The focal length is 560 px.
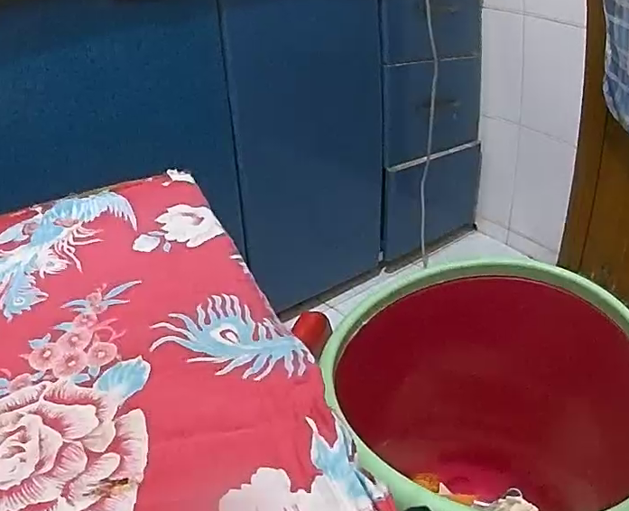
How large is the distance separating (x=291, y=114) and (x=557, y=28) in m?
0.714

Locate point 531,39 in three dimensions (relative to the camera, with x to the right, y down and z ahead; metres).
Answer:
(0.551, -0.542, 1.226)

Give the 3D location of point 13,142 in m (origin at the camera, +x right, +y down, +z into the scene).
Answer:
(-0.410, -0.176, 0.688)

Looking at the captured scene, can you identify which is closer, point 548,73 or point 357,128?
point 357,128

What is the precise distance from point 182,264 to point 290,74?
26.83 inches

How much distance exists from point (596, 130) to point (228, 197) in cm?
87.1

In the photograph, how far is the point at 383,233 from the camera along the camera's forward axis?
4.325ft

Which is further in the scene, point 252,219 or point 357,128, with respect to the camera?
point 357,128

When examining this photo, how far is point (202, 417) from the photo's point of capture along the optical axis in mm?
256

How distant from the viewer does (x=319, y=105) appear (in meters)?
1.046

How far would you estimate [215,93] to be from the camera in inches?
34.88

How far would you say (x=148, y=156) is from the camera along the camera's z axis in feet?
2.771

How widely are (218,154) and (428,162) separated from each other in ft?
1.940

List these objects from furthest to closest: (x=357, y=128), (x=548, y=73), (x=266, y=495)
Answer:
(x=548, y=73)
(x=357, y=128)
(x=266, y=495)

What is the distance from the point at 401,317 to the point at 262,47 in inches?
25.85

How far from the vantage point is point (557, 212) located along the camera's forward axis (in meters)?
1.363

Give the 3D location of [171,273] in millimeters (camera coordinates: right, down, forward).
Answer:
(-99, 11, 374)

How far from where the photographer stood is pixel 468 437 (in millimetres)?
496

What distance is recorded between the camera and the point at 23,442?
9.43 inches

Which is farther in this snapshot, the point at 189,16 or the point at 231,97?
the point at 231,97

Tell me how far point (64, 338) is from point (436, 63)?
1137 millimetres

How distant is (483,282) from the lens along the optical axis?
0.424m

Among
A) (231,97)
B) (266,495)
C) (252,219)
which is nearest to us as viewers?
(266,495)
